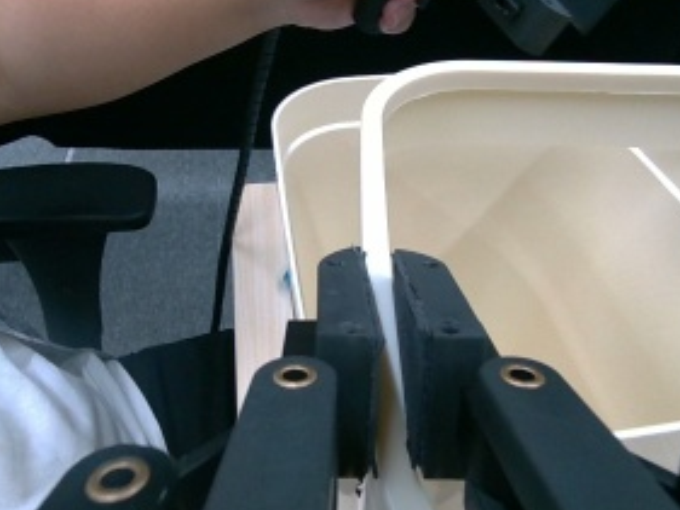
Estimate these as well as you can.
What's the depth of pixel column 354, row 293 in this frame? Tell me briefly. I'd say 9.2 cm.
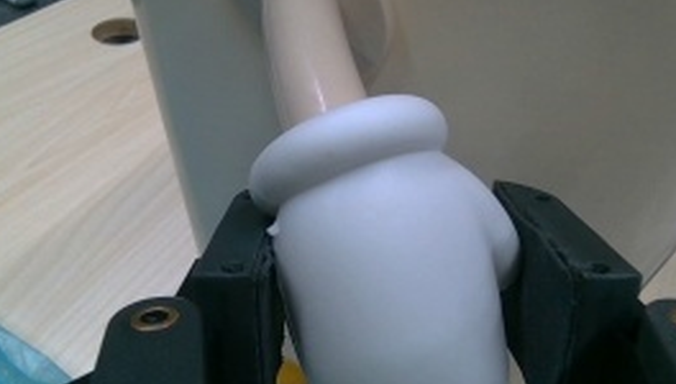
What's the depth of pixel column 400, row 341 in this frame? Tell me briefly. I'd say 7.7 cm.
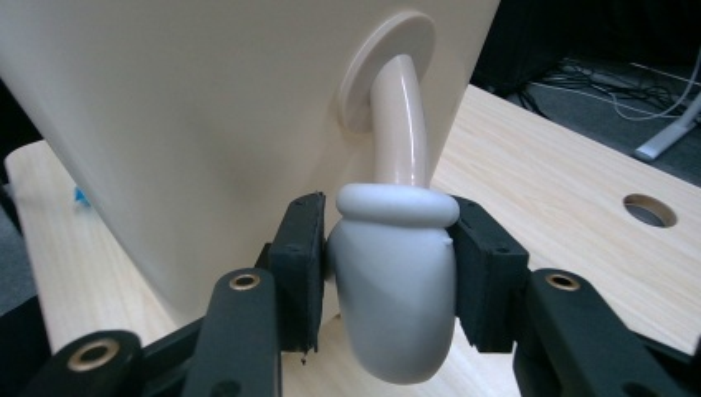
What's the depth of pixel column 435, row 354 in this frame? Tell me briefly. I'd say 8.6 cm.
